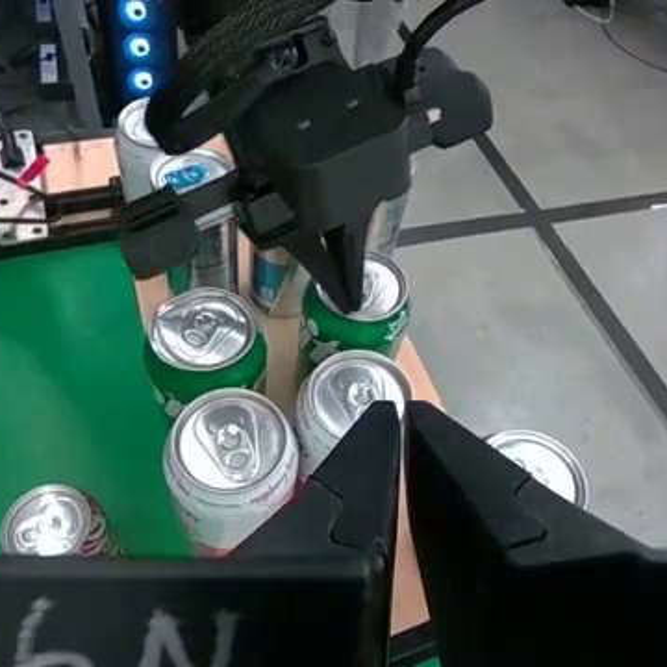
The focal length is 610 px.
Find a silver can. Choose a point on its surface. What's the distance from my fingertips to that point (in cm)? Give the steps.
Where the fingertips would meet: at (413, 430), depth ≈ 10.9 cm
Silver can: at (232, 460), depth ≈ 27.9 cm
Ahead = object depth - fingertip depth = 27.9 - 10.9 = 17.0 cm
Right of the fingertips ≈ -6.7 cm
Down from the fingertips ≈ 4.3 cm
Straight-line distance = sqrt(ahead^2 + right^2 + down^2) = sqrt(17.0^2 + (-6.7)^2 + 4.3^2) = 18.8 cm
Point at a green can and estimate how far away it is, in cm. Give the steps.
Position in the image: (367, 330)
Edges: (300, 323), (409, 299)
Size in the image = sqrt((409 - 300)^2 + (323 - 299)^2) = 112 px
Actual size ≈ 6.6 cm
Depth = focal length * actual size / size in the image = 610 * 6.6 / 112 = 35.9 cm
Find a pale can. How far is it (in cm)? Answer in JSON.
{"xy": [54, 519], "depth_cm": 39.0}
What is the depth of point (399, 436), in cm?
9.0
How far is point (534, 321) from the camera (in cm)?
178.5
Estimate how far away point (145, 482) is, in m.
0.532
